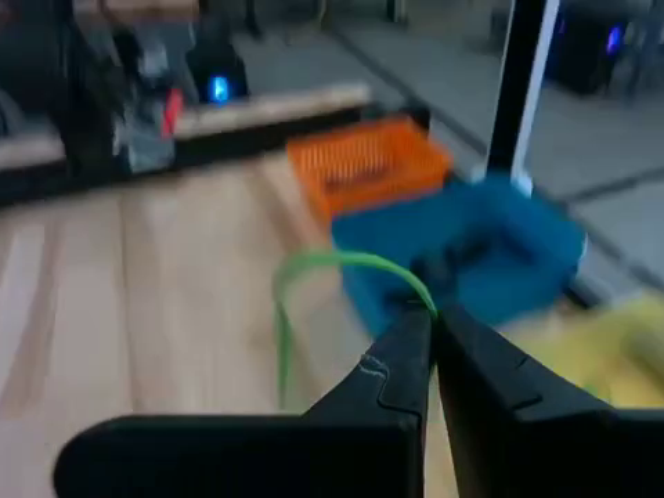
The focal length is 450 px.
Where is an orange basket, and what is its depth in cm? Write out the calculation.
Position in the image: (372, 165)
Edge pixels: (302, 185), (434, 143)
Apparent size = √((434 − 302)² + (185 − 143)²) = 139 px
True size ≈ 15.3 cm
Depth = focal length × true size ÷ apparent size = 450 × 15.3 ÷ 139 = 49.5 cm
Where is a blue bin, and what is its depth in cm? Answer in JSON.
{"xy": [516, 278], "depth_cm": 34.1}
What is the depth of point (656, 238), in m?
1.84
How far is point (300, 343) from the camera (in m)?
0.35
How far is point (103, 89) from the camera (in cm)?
47.0
